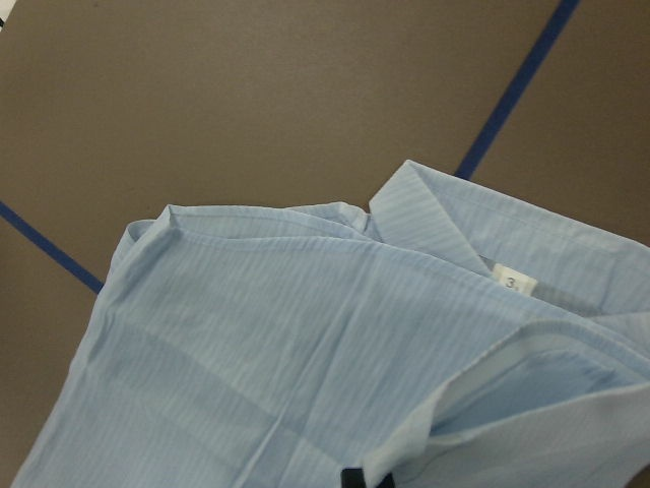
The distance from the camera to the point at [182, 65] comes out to 35.7 centimeters.
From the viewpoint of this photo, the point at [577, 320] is 27.1 centimeters away.
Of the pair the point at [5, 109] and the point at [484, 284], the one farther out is the point at [5, 109].
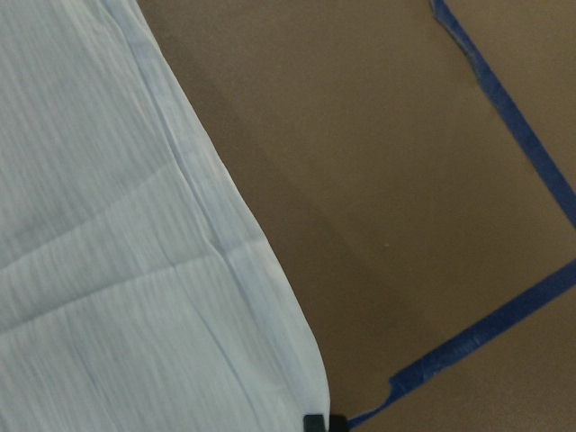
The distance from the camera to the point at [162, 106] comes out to 20.1 centimeters.
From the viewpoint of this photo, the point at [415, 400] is 18.4 centimeters away.
